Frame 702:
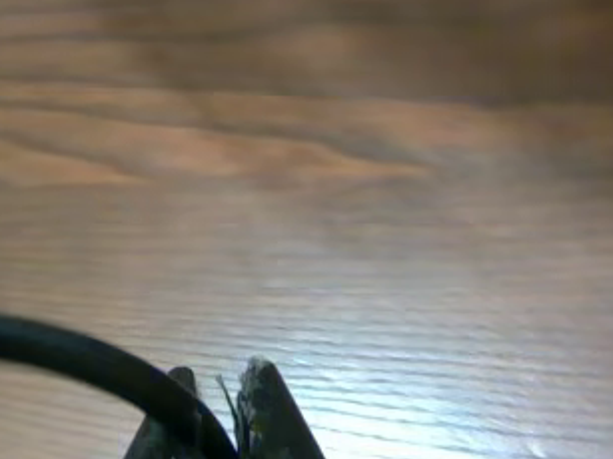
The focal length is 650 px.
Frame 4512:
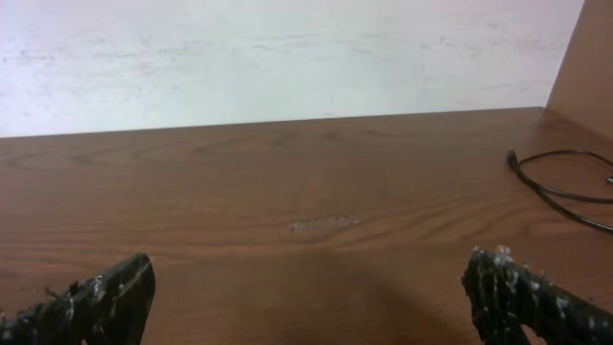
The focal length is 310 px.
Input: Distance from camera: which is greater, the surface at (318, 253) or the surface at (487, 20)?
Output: The surface at (487, 20).
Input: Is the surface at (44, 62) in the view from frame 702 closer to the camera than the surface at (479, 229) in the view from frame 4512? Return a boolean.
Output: True
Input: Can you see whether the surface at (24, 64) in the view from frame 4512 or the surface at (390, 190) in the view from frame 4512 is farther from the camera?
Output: The surface at (24, 64) in the view from frame 4512.
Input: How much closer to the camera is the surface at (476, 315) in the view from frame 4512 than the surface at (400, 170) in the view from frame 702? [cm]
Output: 12.3 cm.
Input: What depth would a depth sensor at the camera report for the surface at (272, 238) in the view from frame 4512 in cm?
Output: 34.4 cm.
